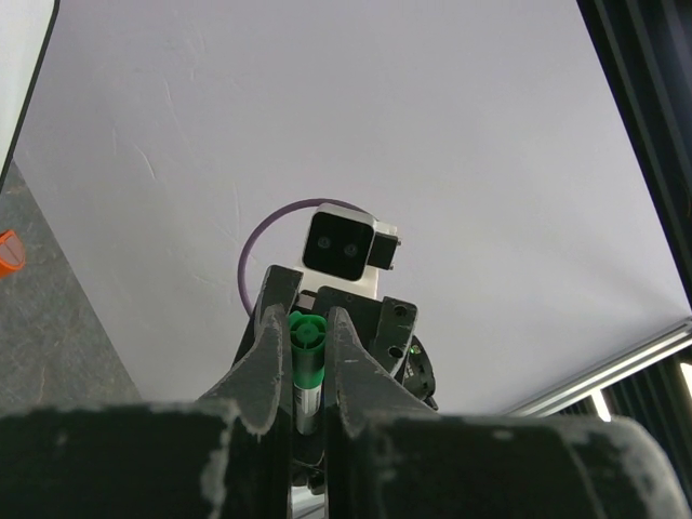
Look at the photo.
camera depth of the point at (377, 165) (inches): 30.5
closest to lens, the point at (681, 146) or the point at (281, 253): point at (281, 253)
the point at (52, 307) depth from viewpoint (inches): 22.7
